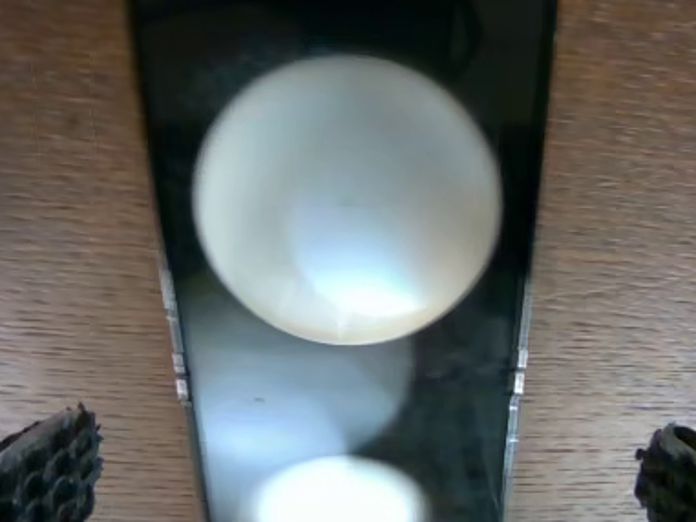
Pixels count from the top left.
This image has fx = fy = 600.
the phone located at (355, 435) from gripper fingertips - 3.7 centimetres
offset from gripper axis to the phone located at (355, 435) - left 0.6 centimetres / down 2.3 centimetres
